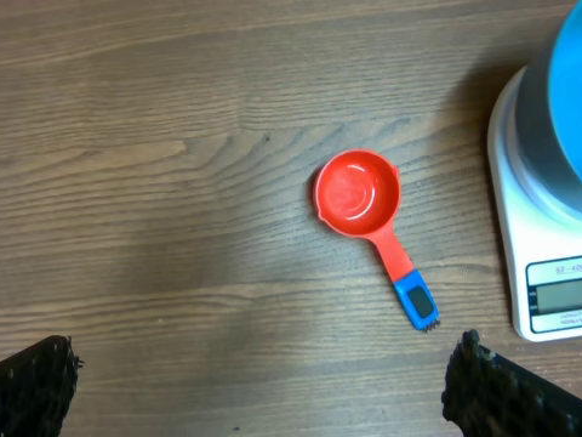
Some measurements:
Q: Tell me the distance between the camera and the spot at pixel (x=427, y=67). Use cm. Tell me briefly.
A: Close to 33 cm.
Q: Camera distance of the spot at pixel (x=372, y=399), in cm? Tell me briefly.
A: Somewhere near 32 cm.
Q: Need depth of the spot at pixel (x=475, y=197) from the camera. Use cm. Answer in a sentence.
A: The camera is 33 cm from the spot at pixel (x=475, y=197).
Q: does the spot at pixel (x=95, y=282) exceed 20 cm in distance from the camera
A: yes
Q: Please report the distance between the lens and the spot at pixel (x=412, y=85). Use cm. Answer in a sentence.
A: The camera is 33 cm from the spot at pixel (x=412, y=85).
